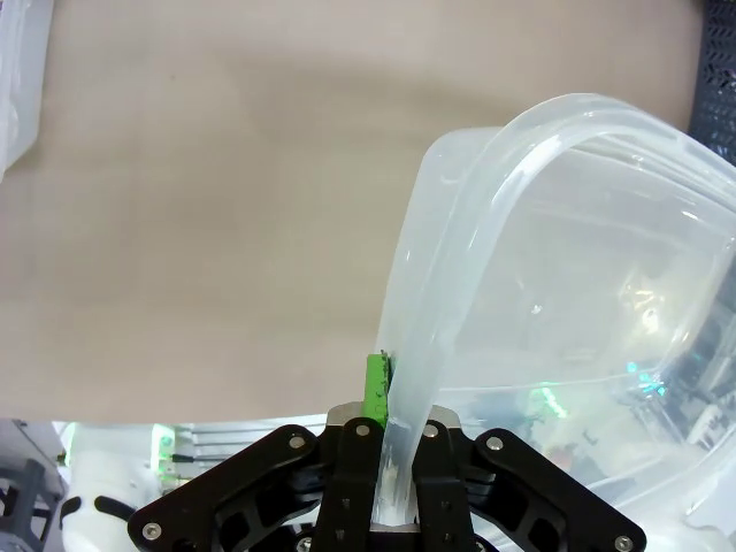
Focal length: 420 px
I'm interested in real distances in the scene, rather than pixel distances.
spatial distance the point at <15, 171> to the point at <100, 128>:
8.0 centimetres.
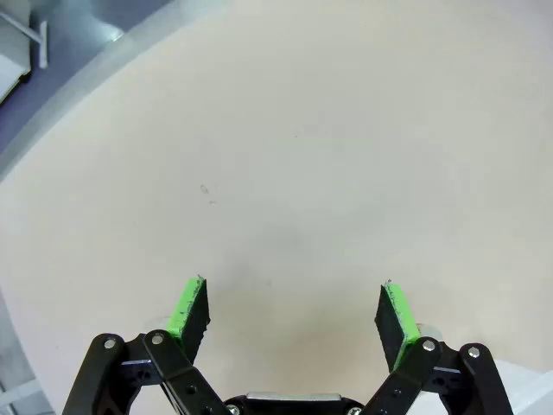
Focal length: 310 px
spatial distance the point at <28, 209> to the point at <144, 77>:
18.4 centimetres.
